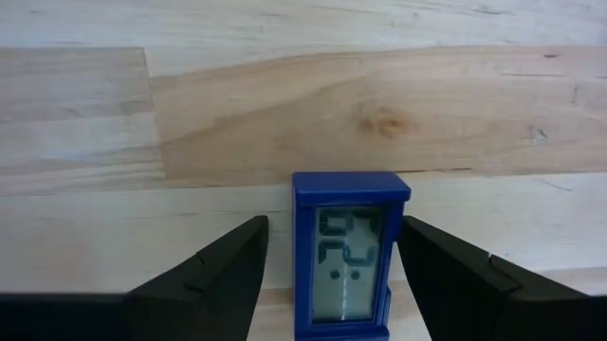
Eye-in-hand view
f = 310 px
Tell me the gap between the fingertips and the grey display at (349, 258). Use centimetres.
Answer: 1.4
